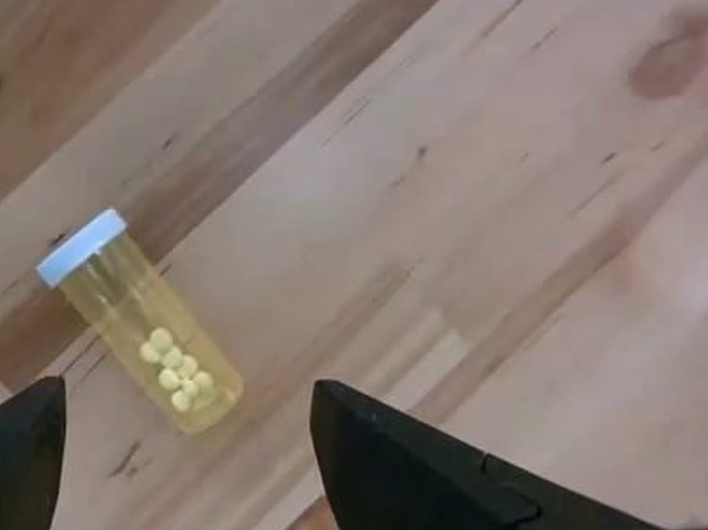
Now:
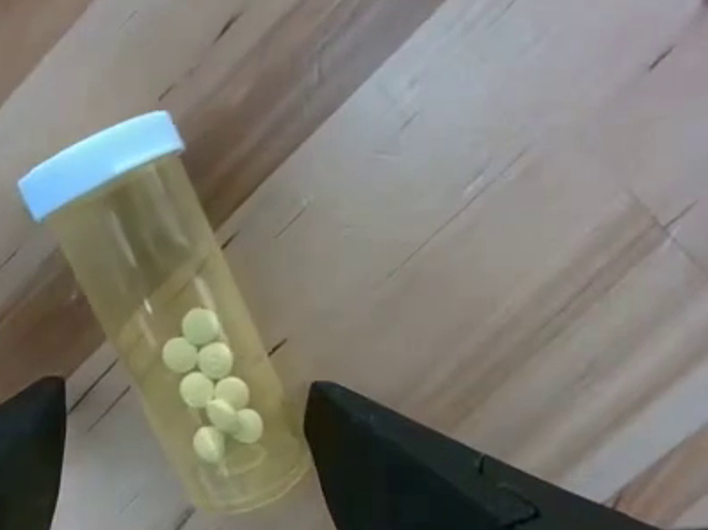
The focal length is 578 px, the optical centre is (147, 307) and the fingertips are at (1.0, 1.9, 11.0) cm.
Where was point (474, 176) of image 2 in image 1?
[306, 239]
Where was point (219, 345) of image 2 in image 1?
[174, 349]
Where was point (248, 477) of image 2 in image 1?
[201, 411]
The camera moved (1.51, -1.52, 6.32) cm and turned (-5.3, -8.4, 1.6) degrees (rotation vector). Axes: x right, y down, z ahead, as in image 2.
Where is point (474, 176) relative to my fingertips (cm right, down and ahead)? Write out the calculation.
Same point in image 1: (306, 239)
Lens distortion: small
Without the rotation = (306, 239) rotated by (5.3, 8.4, -1.6) degrees = (402, 173)
Shift in x = 402 − 474 = -72 px
Pixels from centre = 402 − 147 = 255 px
Depth = (focal length × move right − pixels from centre × move ahead) / shift = (578 × 1.51 − 255 × 6.32) / (-72) = (872.78 − 1611.6) / (-72) = -738.82 / (-72) = 10.3 cm
Right of the camera = (x − centre x) × depth / focal length = (474 − 147) × 10.3 / 578 = 5.8 cm
Down from the camera = (y − centre y) × depth / focal length = (176 − 307) × 10.3 / 578 = -2.3 cm
Offset = (right, down, depth) − fingertips = (5.8, -2.3, 10.3) − (1.0, 1.9, 11.0) = (4.8, -4.2, -0.7) cm
Is that point where the fingertips would close? no
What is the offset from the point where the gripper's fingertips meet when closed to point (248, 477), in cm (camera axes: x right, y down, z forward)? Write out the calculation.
Same point in image 1: (201, 411)
Lens distortion: small
Without the rotation = (201, 411) rotated by (5.3, 8.4, -1.6) degrees = (289, 356)
Shift in y = 356 − 477 = -121 px
Pixels from centre = 356 − 307 = 49 px
Depth = (focal length × move down − pixels from centre × move ahead) / shift = (578 × (-1.52) − 49 × 6.32) / (-121) = (-878.56 − 309.68) / (-121) = -1188.24 / (-121) = 9.8 cm
Right of the camera = (x − centre x) × depth / focal length = (248 − 147) × 9.8 / 578 = 1.7 cm
Down from the camera = (y − centre y) × depth / focal length = (477 − 307) × 9.8 / 578 = 2.9 cm
Offset = (right, down, depth) − fingertips = (1.7, 2.9, 9.8) − (1.0, 1.9, 11.0) = (0.7, 1.0, -1.2) cm
Is that point where the fingertips would close? yes
